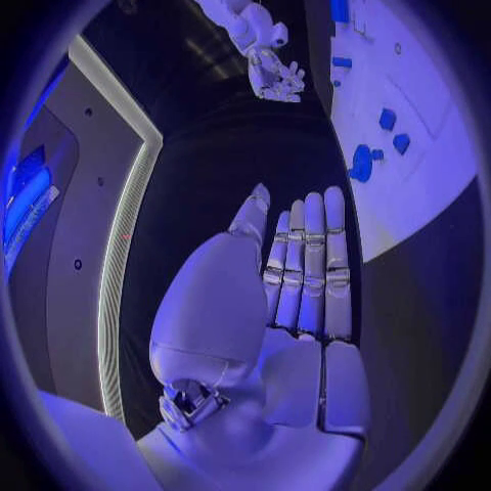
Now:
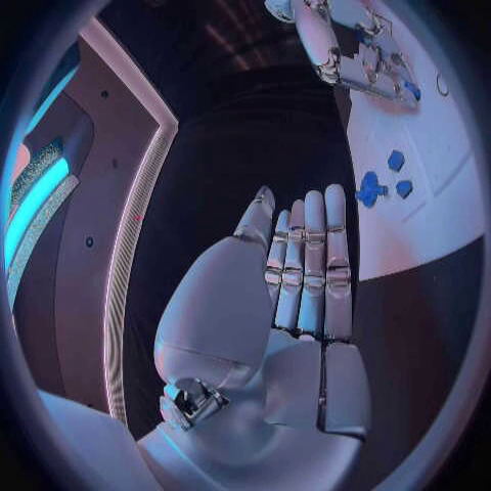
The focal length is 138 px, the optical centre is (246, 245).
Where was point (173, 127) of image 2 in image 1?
[157, 142]
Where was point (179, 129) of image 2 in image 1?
[164, 144]
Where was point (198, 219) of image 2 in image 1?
[187, 231]
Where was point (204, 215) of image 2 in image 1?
[192, 226]
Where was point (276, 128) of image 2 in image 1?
[260, 131]
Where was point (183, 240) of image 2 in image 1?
[172, 255]
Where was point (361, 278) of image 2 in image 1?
[365, 261]
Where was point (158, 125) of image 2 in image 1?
[142, 141]
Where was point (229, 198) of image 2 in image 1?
[217, 206]
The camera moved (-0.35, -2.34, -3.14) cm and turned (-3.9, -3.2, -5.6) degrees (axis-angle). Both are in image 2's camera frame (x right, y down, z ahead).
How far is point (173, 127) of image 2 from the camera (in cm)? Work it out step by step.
In image 1: (157, 142)
Lens distortion: too large to triangulate
Estimated depth ≈ 127.2 cm
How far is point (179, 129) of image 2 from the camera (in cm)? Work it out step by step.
In image 1: (164, 144)
Lens distortion: too large to triangulate
Estimated depth ≈ 130.9 cm
